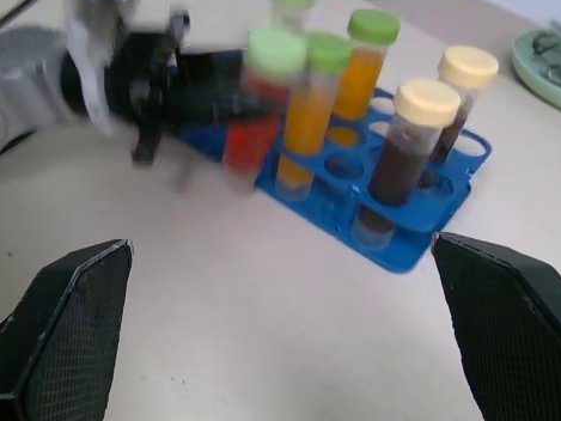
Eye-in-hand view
pixel x=138, y=374 distance to camera:
241 mm
pixel x=231, y=394 distance to camera:
242 mm
pixel x=446, y=262 z distance from camera:
97 mm
spatial distance pixel x=334, y=245 to pixel x=446, y=262:
233 mm
true distance pixel x=231, y=394 to pixel x=91, y=273:
187 mm
pixel x=396, y=215 depth (from camera):
297 mm
pixel x=22, y=115 range from camera:
278 mm
measured depth of pixel x=334, y=245:
329 mm
